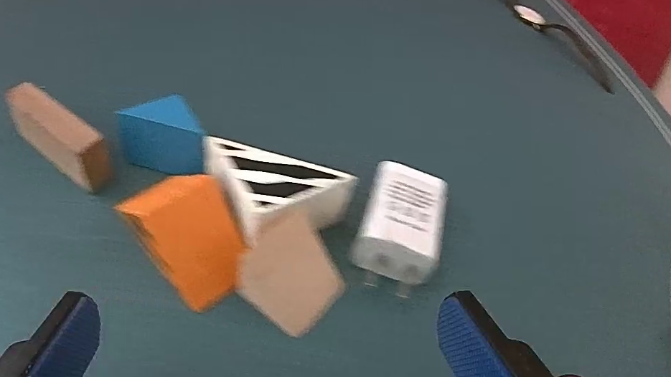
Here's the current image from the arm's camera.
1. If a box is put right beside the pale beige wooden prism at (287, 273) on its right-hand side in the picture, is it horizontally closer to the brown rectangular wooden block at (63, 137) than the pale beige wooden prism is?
no
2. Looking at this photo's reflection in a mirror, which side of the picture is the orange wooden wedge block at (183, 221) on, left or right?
right
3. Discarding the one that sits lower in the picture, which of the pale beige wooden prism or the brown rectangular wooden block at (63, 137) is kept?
the brown rectangular wooden block
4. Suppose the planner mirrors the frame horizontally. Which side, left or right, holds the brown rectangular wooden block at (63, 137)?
right
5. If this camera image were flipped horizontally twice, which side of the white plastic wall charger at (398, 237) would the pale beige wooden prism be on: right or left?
left
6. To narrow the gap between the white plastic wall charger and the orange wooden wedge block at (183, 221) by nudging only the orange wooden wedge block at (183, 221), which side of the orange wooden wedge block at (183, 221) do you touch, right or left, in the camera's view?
left
